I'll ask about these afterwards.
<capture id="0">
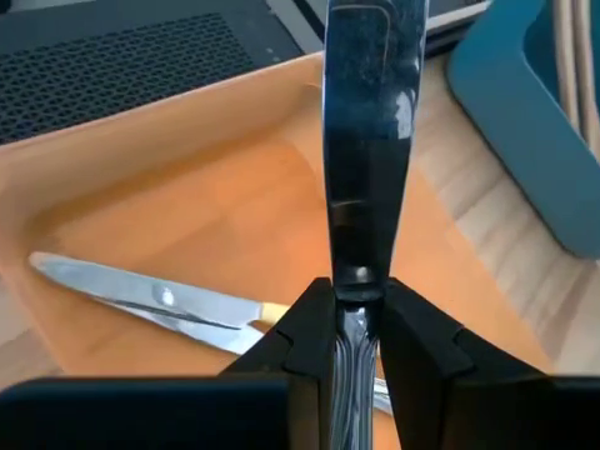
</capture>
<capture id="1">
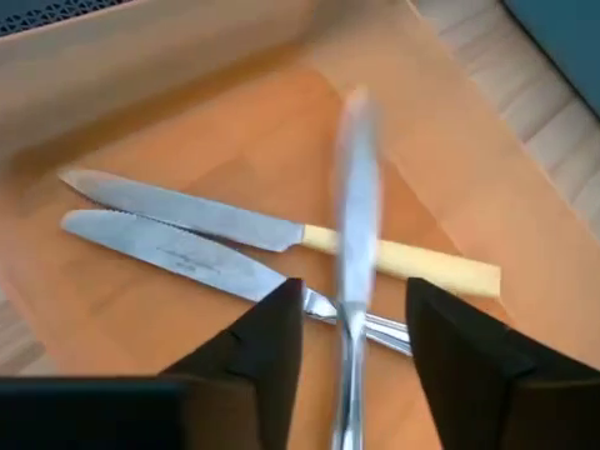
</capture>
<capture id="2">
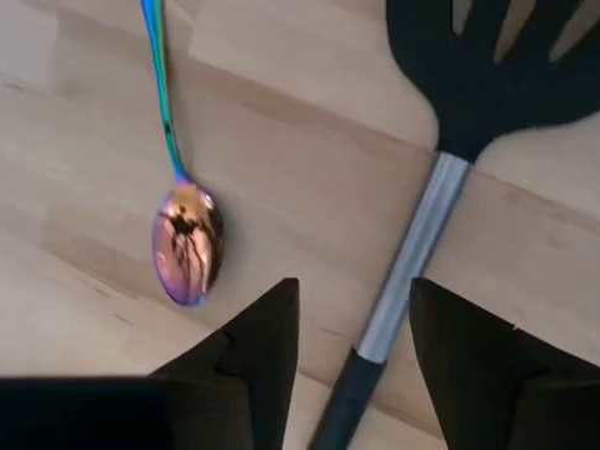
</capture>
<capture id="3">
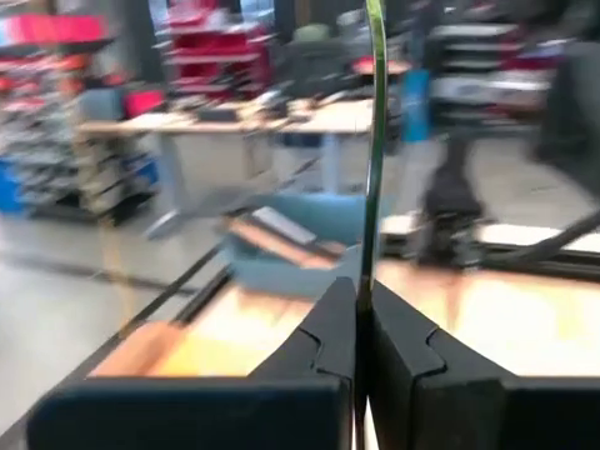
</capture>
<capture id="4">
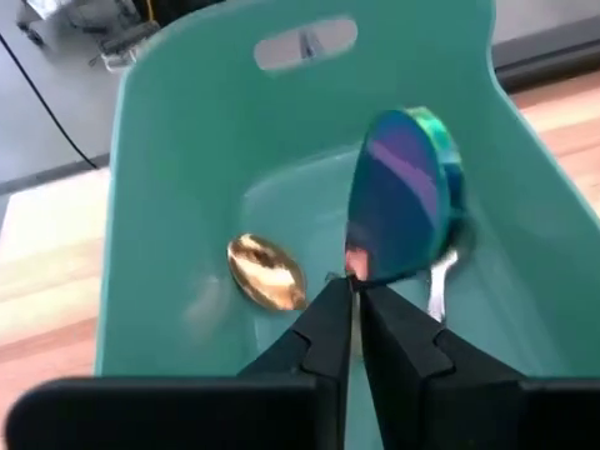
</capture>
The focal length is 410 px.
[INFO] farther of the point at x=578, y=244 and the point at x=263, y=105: point at x=263, y=105
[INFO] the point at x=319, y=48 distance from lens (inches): 9.4
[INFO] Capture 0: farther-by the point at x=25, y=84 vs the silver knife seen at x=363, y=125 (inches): 11.7
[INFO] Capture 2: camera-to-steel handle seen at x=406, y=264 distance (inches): 7.5
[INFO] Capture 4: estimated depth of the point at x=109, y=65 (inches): 79.0
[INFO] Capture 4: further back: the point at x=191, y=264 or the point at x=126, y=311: point at x=191, y=264
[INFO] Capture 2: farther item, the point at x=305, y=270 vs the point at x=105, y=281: point at x=105, y=281
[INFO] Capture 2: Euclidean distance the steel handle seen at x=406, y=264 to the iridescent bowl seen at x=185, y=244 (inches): 4.4
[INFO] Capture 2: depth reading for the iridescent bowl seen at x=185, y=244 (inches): 8.3
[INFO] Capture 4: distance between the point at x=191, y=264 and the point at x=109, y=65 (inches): 85.1
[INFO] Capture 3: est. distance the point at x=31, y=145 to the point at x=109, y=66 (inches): 33.0
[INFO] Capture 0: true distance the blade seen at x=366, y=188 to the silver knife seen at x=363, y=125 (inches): 0.5
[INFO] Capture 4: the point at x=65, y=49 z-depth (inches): 85.5
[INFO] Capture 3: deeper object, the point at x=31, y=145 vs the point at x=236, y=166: point at x=236, y=166
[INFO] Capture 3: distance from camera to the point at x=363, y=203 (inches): 28.9
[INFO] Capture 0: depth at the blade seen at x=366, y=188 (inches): 3.2
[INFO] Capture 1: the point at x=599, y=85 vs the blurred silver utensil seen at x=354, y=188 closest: blurred silver utensil seen at x=354, y=188
